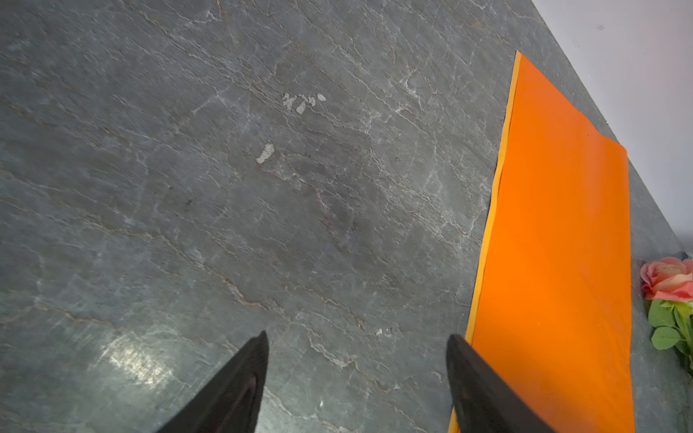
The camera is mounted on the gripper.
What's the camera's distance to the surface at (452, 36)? Depth: 290mm.
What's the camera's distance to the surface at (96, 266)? Depth: 138mm.
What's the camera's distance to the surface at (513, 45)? Depth: 340mm.
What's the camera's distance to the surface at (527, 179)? Depth: 305mm.
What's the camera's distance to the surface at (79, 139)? Depth: 143mm.
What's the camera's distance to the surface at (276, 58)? Depth: 198mm.
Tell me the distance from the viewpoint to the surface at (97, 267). The depth is 138mm.
